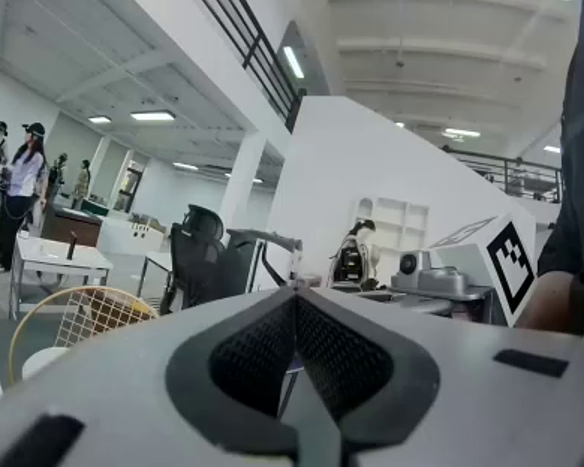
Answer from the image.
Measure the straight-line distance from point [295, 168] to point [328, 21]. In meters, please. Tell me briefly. roughly 3.79 m
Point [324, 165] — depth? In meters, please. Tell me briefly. 3.38 m.
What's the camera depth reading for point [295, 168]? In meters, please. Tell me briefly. Depth: 3.54 m.
